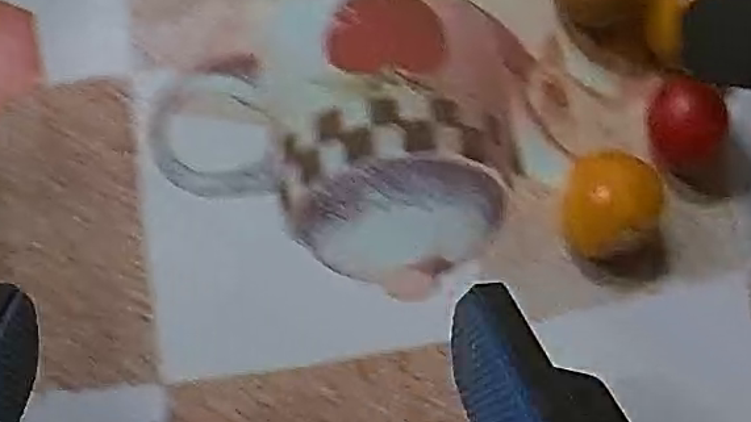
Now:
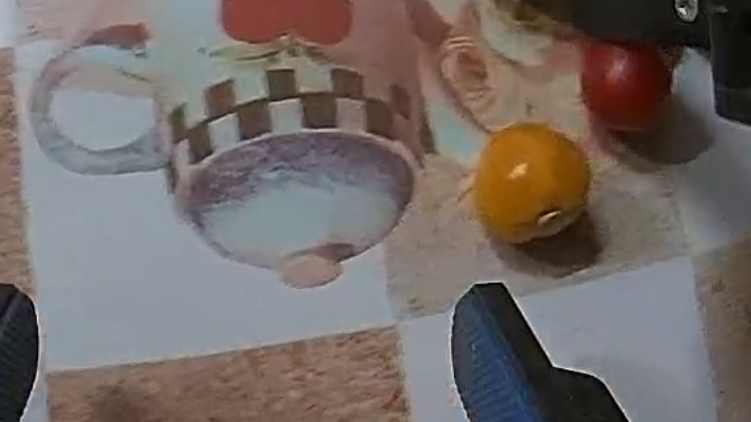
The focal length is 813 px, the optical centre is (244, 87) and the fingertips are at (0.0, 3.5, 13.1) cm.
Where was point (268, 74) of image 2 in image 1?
[372, 102]
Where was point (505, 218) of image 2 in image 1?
[589, 236]
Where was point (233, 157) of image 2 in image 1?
[341, 180]
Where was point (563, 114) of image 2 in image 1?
[637, 141]
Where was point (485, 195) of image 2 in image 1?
[571, 214]
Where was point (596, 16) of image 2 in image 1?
[703, 59]
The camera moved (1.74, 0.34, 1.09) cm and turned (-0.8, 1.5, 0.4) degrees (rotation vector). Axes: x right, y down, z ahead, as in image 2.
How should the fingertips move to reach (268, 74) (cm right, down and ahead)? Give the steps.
In image 1: (372, 102)
Lens distortion: small
With the camera's turn undone = (372, 102) rotated by (0.8, -1.5, -0.4) degrees = (350, 90)
Shift in x = 350 - 268 = 82 px
Pixels from centre = 350 - 244 = 106 px
Depth = (focal length * move right - pixels from centre * move ahead) / shift = (813 * 1.74 - 106 * 1.09) / 82 = (1414.62 - 115.54) / 82 = 1299.08 / 82 = 15.8 cm
Right of the camera = (x - centre x) * depth / focal length = (268 - 244) * 15.8 / 813 = 0.5 cm
Down from the camera = (y - centre y) * depth / focal length = (74 - 87) * 15.8 / 813 = -0.3 cm
From the fingertips = (right, down, depth) - fingertips = (0.5, -0.3, 15.8) - (0.0, 3.5, 13.1) = (0.5, -3.8, 2.7) cm
Between the fingers? no
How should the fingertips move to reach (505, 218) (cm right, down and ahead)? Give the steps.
In image 1: (589, 236)
Lens distortion: too large to triangulate
Depth by eye ≈ 13.8 cm
Right of the camera ≈ 4.6 cm
Down from the camera ≈ 2.3 cm
From the fingertips = (right, down, depth) - fingertips = (4.6, 2.3, 13.8) - (0.0, 3.5, 13.1) = (4.6, -1.2, 0.7) cm
Between the fingers? maybe
